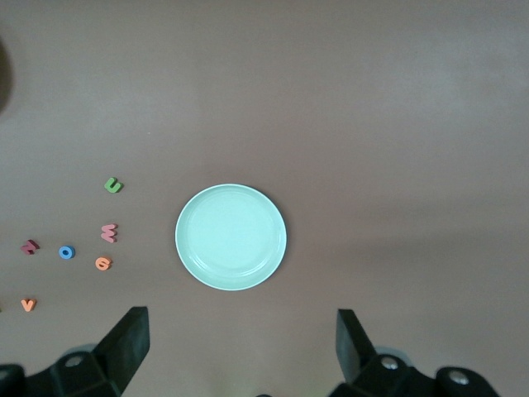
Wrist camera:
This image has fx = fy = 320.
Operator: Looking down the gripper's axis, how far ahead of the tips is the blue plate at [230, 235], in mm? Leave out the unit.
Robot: 426
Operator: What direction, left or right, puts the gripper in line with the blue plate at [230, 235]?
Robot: left
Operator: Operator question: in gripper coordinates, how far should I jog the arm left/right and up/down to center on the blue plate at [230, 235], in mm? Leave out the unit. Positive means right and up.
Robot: [-52, -55]
